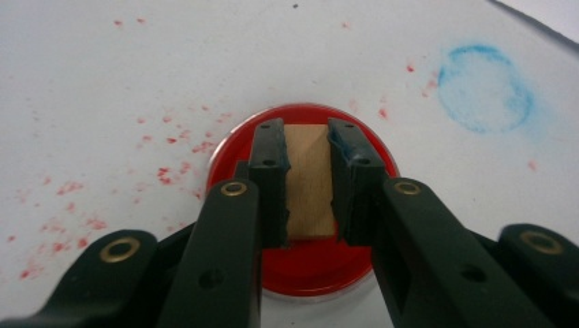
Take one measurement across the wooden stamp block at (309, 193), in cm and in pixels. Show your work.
True size ~ 4.1 cm
Edge pixels: (307, 124), (311, 239)
Apparent size = sqrt((311 - 307)**2 + (239 - 124)**2) = 115 px
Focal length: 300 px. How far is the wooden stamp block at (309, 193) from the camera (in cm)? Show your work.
Depth = focal length * true size / apparent size = 300 * 4.1 / 115 = 10.7 cm
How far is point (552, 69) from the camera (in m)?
0.148
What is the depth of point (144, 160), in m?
0.135
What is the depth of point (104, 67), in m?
0.149
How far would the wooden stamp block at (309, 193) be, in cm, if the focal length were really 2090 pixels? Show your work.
Depth = focal length * true size / apparent size = 2090 * 4.1 / 115 = 74.5 cm
